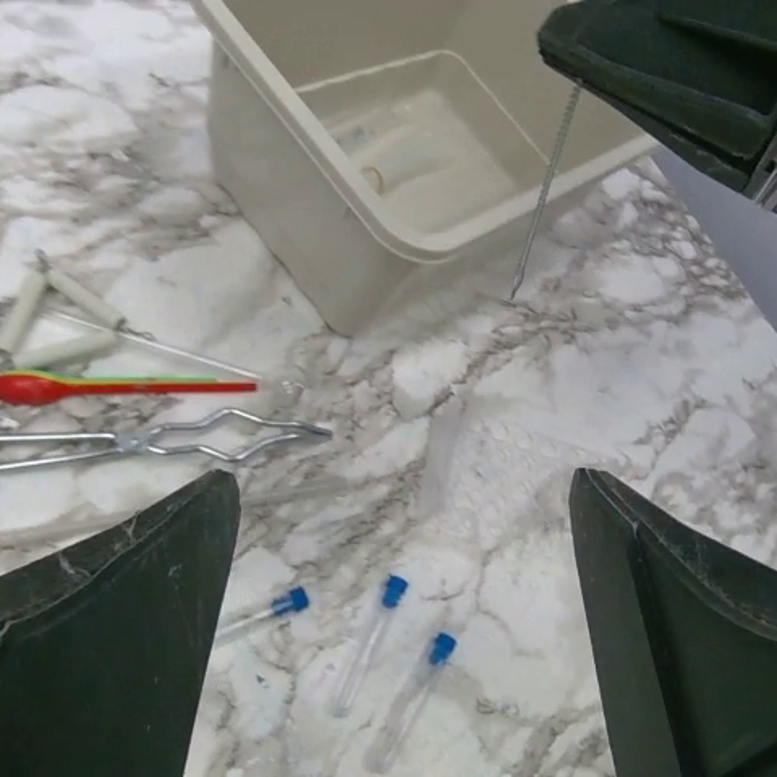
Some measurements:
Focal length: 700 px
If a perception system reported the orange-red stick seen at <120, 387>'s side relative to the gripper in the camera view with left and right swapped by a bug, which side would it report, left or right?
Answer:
right
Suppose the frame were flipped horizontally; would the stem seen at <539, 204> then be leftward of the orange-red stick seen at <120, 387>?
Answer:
yes
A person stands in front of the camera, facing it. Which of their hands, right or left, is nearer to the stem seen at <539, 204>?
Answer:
left
